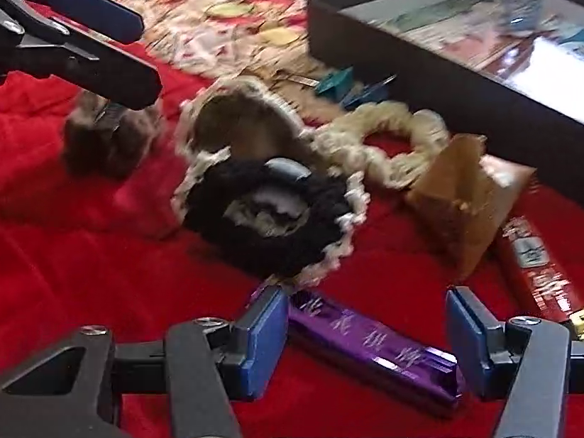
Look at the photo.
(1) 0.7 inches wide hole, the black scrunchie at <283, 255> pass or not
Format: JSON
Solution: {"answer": false}
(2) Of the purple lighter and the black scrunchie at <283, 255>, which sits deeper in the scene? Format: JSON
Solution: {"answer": "black scrunchie"}
